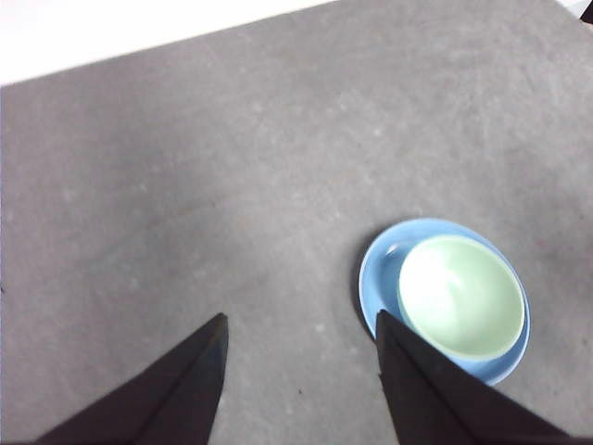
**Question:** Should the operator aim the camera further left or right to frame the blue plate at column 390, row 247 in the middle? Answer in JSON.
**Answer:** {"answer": "right"}

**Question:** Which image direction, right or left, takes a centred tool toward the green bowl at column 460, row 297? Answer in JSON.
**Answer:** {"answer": "right"}

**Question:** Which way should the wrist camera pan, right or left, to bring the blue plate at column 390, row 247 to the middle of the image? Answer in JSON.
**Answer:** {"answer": "right"}

